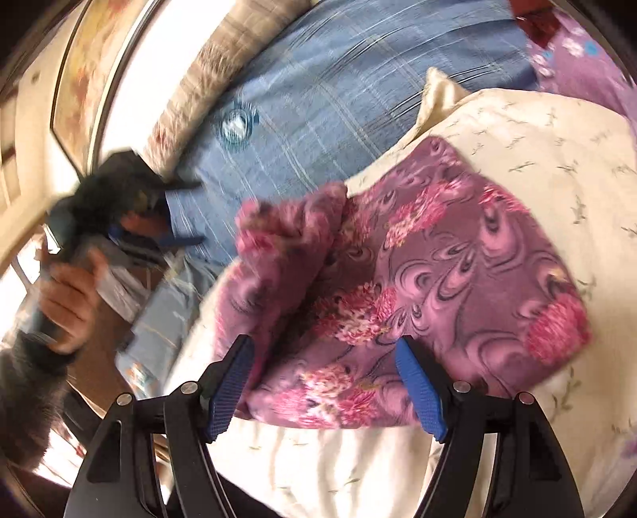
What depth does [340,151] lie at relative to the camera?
466 millimetres

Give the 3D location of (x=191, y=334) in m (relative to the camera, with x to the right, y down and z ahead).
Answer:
(-0.351, 0.175, 0.590)

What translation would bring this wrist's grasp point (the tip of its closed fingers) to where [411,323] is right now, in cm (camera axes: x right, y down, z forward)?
(4.7, -0.9, -0.9)

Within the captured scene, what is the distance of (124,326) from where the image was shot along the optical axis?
650mm

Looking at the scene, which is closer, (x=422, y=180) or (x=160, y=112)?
(x=422, y=180)

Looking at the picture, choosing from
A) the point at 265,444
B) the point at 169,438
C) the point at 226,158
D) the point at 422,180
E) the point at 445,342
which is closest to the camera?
the point at 169,438

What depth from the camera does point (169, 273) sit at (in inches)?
31.18

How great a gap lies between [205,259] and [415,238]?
0.80 meters

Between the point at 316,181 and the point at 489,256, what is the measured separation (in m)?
0.47

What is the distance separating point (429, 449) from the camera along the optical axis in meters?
0.09

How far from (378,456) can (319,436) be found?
4.3cm

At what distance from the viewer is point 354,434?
0.397 ft

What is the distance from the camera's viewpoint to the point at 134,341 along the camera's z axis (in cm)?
56.5

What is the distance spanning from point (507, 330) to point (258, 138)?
2.038ft

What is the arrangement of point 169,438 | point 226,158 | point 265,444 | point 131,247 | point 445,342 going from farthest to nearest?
point 226,158 → point 131,247 → point 265,444 → point 445,342 → point 169,438

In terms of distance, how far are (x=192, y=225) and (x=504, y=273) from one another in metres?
0.87

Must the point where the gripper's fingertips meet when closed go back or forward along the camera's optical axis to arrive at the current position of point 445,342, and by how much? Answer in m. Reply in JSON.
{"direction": "back", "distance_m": 0.033}

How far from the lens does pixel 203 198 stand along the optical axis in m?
0.69

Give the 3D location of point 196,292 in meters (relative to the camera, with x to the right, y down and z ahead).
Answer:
(-0.387, 0.070, 0.703)

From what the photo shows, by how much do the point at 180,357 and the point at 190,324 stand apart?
0.375ft

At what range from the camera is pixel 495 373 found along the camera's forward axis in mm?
72

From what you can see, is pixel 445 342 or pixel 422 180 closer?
pixel 445 342

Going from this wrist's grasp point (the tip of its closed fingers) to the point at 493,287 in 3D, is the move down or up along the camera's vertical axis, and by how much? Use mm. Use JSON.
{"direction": "up", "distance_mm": 29}

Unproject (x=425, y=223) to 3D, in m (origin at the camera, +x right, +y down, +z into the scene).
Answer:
(0.068, -0.030, 0.146)

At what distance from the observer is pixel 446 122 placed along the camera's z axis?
30.0cm

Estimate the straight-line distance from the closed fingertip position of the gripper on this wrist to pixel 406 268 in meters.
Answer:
0.06

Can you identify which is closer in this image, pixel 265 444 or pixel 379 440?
pixel 379 440
